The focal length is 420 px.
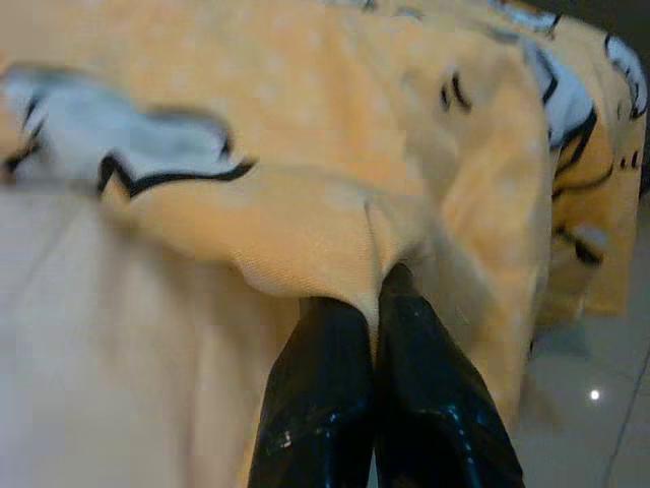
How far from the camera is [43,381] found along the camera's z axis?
0.139 meters

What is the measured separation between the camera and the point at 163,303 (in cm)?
15.2

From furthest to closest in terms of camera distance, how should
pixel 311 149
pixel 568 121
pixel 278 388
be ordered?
pixel 568 121 → pixel 311 149 → pixel 278 388

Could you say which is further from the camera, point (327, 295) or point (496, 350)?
point (496, 350)

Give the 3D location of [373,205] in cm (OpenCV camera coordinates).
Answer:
(1.0, -0.9, 9.1)

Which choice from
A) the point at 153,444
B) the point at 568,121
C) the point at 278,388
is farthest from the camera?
the point at 568,121

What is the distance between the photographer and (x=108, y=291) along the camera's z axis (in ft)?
0.496

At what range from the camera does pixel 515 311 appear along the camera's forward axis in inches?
9.18

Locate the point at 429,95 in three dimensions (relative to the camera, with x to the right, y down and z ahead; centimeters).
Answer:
(5.9, -8.8, 24.3)

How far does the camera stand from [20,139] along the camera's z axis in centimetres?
16.2

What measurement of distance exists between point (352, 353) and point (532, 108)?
9.69 inches

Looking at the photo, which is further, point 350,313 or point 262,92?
point 262,92

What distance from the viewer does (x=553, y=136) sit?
28.4cm

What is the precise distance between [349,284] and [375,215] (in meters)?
0.021

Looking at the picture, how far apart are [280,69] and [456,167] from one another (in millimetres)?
118

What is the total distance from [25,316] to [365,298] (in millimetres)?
141

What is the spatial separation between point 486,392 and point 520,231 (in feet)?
0.630

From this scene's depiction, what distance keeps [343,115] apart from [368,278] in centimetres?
16.9

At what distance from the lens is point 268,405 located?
64 millimetres

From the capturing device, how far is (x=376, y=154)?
8.53 inches

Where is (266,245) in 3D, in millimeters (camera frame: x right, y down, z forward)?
(-13, 0, 84)

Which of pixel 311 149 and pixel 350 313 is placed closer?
pixel 350 313

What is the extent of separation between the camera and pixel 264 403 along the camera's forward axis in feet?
0.214
